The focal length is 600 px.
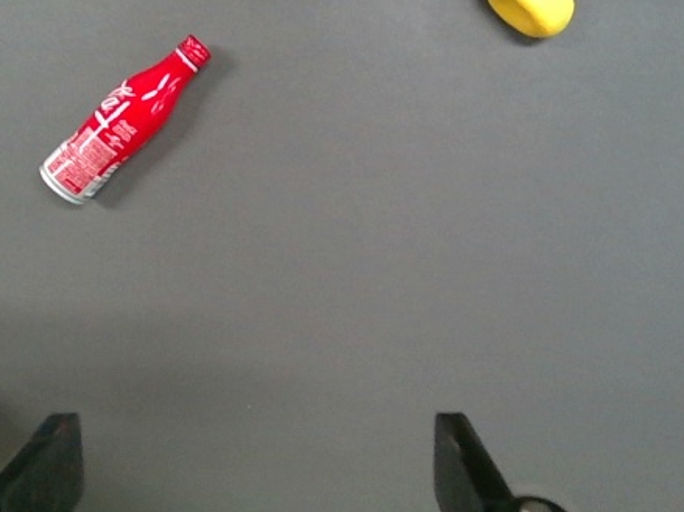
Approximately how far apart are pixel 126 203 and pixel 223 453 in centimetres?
27.5

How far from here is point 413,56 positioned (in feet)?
1.857

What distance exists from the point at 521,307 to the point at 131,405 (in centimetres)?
40.5

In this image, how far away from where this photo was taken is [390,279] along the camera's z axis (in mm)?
603

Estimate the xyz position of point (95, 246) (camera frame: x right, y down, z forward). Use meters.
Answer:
(-0.243, -0.009, 0.574)

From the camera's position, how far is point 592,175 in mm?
600

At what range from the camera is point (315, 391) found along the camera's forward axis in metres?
0.618

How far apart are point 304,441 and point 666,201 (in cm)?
43.1

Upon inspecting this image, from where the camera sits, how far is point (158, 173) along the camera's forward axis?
567mm

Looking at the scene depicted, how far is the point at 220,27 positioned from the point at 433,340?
0.370m

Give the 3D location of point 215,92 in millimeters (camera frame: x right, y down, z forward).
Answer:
(-121, -157, 558)

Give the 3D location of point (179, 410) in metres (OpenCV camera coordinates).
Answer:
(-0.166, 0.157, 0.610)

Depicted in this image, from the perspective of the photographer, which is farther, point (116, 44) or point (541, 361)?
point (541, 361)

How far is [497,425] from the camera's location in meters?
0.640

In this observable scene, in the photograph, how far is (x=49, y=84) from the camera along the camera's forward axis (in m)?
0.544

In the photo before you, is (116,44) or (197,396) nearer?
(116,44)

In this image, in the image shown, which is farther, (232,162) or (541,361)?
(541,361)

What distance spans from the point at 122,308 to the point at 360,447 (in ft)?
0.922

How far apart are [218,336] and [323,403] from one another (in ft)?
0.414

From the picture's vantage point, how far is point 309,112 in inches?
22.36

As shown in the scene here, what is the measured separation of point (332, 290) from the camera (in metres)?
0.601
